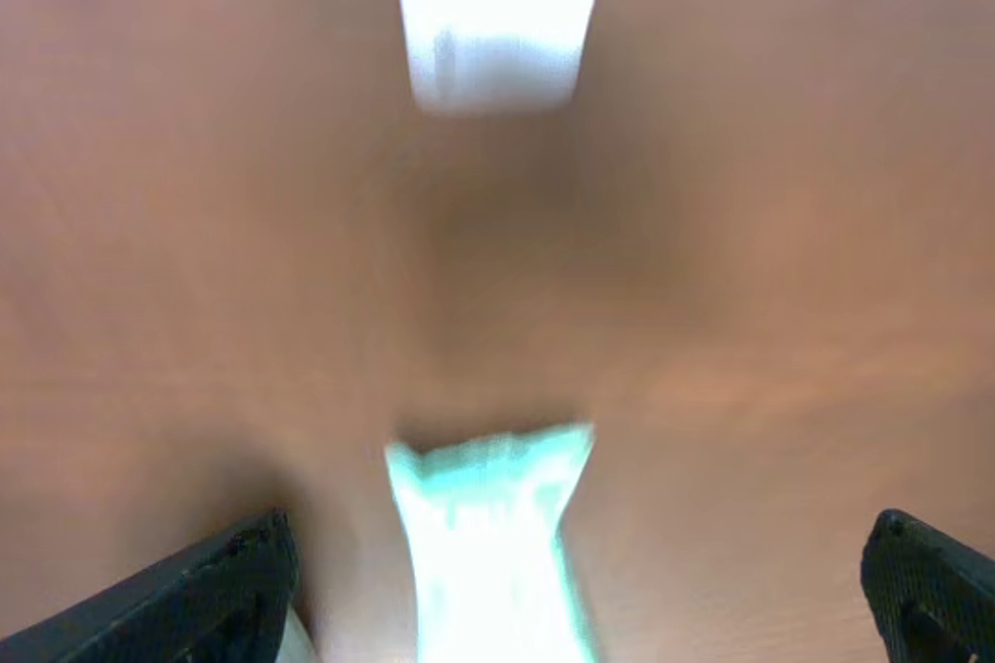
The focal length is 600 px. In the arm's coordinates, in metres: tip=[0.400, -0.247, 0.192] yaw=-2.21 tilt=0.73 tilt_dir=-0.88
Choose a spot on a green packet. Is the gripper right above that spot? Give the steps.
Green packet: at (485, 488)
Where the gripper would land: (482, 505)
Gap right in the image: about 0.001 m
Gap up in the image: about 0.007 m
Image right, in the arm's axes = (cos(yaw), sin(yaw)) = (cos(-2.21), sin(-2.21)) = (-0.597, -0.803)
Image up, in the arm's axes = (-sin(yaw), cos(yaw)) = (0.803, -0.597)
Move = gap right * image right + gap up * image up = 0.001 * (-0.597, -0.803) + 0.007 * (0.803, -0.597) = (0.005, -0.005) m
Target = tip + move = (0.400, -0.247) + (0.005, -0.005) = (0.405, -0.252) m
Distance to move = sqrt(0.005^2 + (-0.005)^2) = 0.007 m
Lined up (within 0.02 m)? 0.007 < 0.02, so yes
